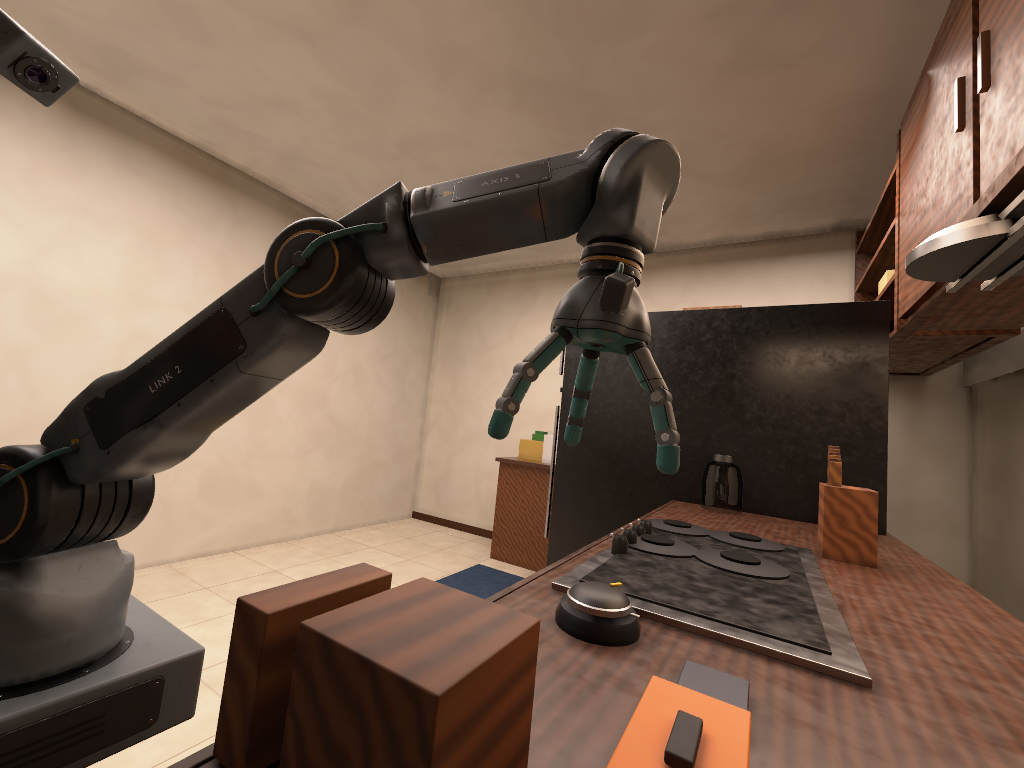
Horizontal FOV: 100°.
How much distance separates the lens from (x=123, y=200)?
2.769 m

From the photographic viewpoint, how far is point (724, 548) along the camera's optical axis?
3.980 ft

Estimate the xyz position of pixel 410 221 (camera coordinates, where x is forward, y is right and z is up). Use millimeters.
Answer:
(410, -97, 156)

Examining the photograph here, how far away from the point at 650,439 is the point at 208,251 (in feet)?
11.175

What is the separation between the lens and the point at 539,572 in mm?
908

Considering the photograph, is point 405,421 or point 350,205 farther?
point 405,421

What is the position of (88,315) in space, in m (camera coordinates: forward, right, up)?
(2.646, -2.624, 0.424)

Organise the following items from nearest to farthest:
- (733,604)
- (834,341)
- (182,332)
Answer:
1. (182,332)
2. (733,604)
3. (834,341)

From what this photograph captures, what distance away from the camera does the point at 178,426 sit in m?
0.442

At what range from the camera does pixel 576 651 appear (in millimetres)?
602

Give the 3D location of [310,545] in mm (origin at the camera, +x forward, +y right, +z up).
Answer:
(3759, -1773, -1421)

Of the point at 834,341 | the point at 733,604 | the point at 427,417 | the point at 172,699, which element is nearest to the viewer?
the point at 172,699

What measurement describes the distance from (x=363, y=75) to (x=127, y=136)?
1.770 metres

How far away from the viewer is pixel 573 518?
2525 millimetres

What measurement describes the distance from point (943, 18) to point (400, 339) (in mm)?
4474

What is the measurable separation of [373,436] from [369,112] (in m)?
3.062

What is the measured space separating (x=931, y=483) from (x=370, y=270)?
3969mm

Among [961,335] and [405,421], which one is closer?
[961,335]

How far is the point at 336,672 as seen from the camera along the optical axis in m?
0.303

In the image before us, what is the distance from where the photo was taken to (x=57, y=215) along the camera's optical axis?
251.6 centimetres

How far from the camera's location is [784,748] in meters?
0.447

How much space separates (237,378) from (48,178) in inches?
133.21

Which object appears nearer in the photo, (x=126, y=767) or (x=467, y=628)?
(x=467, y=628)
